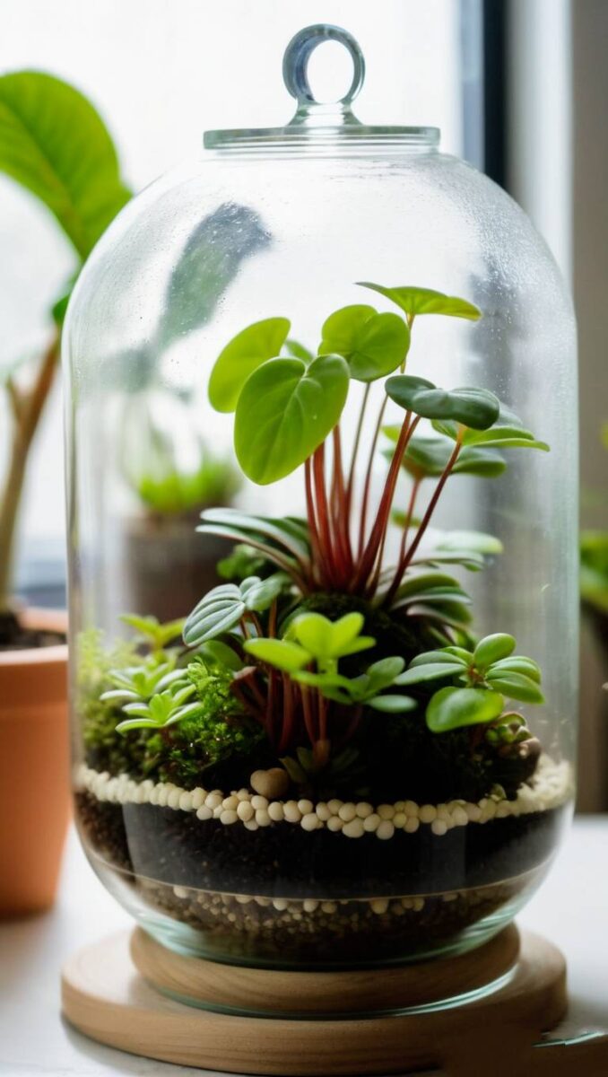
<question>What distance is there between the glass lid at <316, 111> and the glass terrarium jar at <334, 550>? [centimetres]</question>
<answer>about 14.6cm</answer>
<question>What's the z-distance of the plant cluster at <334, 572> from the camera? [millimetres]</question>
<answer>about 638mm</answer>
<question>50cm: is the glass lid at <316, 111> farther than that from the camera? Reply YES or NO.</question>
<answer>YES</answer>
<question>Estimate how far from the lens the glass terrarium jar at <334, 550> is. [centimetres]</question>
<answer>about 64.1cm</answer>
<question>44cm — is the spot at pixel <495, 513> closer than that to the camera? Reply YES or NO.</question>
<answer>NO</answer>
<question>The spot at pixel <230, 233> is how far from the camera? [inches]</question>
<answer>about 25.4in</answer>
